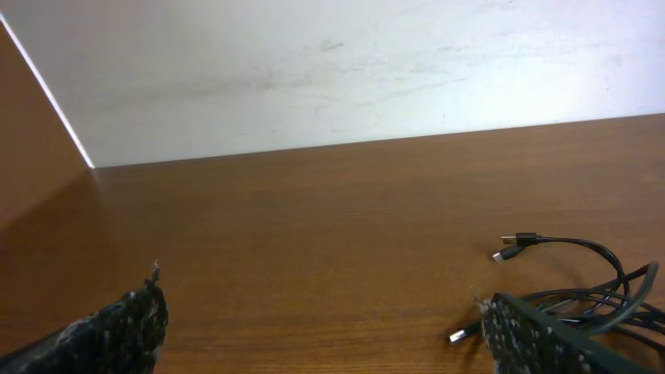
Can you tell how far the surface at (x=623, y=354) is from the camera?
A: 109 mm
B: 238 mm
Answer: B
Who's closer to the camera, the surface at (x=160, y=317) or the surface at (x=168, y=109)?
A: the surface at (x=168, y=109)
B: the surface at (x=160, y=317)
Answer: B
How far from the camera would you say the surface at (x=409, y=252) is?
A: 768 mm
B: 3590 mm
C: 1661 mm
D: 356 mm
Answer: D
Please verify whether the lens is less than 100 mm from the surface at (x=564, y=245).
A: No
B: Yes
Answer: A
Find the distance between the surface at (x=267, y=132) and the camera.
A: 200 mm
B: 626 mm
C: 113 mm
D: 354 mm
Answer: B
Let me know the depth of the surface at (x=132, y=157).
A: 1048 mm
B: 666 mm
Answer: B
